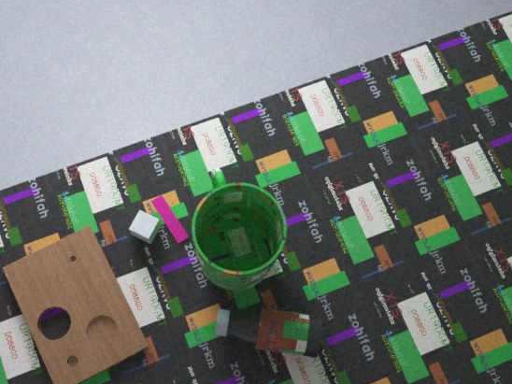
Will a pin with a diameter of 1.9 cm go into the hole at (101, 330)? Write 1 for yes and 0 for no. 1
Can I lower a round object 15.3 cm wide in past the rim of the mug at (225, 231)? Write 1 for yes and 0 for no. 0
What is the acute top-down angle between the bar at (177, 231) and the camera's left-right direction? 56 deg
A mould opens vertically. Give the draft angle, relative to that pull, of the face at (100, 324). 90 deg
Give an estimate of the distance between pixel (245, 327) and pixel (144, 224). 17.2 cm
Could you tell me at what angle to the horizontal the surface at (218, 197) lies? 89 deg
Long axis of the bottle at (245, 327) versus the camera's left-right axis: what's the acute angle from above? 8 deg
